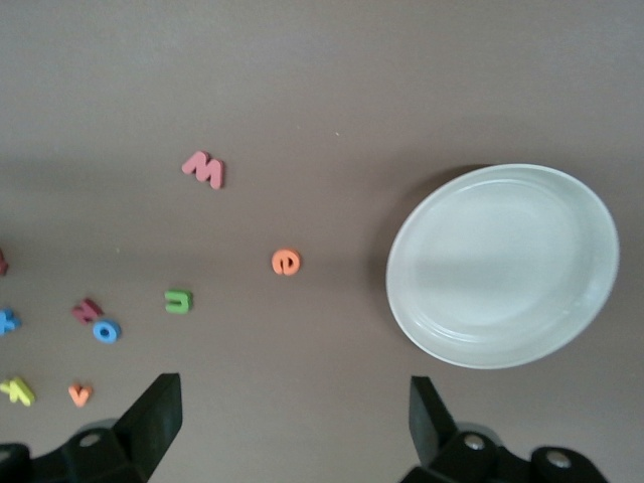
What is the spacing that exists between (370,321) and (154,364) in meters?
0.245

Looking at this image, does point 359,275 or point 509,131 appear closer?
point 509,131

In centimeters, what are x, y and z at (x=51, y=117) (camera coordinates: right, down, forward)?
(-24.0, -11.1, 34.0)

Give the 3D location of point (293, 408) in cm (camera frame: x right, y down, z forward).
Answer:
(-3.5, 18.7, 44.1)

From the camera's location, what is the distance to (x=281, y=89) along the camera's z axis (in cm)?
32.1

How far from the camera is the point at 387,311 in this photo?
15.33 inches

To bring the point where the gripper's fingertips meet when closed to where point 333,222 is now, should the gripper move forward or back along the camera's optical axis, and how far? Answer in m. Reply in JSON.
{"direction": "forward", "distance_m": 0.196}

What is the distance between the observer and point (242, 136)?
33.6 centimetres

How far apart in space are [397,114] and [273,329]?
0.794 ft

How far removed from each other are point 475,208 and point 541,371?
201mm

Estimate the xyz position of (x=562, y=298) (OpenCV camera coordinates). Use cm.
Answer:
(22.4, 5.2, 36.3)

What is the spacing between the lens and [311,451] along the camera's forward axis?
1.518 ft

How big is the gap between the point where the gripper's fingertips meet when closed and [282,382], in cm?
28.4

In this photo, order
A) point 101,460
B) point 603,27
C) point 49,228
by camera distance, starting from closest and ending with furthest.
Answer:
point 101,460 < point 603,27 < point 49,228

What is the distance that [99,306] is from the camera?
16.01 inches

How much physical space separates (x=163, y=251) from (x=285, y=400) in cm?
21.3

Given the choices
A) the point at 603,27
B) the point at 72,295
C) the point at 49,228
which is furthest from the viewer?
the point at 72,295

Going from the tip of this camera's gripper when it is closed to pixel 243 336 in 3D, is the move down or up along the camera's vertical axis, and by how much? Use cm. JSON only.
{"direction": "down", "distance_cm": 3.9}

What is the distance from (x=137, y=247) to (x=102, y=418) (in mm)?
238

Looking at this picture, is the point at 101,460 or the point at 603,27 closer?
the point at 101,460

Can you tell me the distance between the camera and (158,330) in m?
0.414

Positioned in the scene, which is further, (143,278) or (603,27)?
(143,278)

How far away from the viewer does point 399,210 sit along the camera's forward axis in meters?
0.352

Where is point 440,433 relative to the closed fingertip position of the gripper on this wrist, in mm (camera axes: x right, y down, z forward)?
(45, -4, -51)

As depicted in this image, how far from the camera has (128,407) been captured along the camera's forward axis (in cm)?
45.4

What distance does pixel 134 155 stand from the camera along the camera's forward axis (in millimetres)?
348

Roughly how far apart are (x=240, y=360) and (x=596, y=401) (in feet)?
1.264
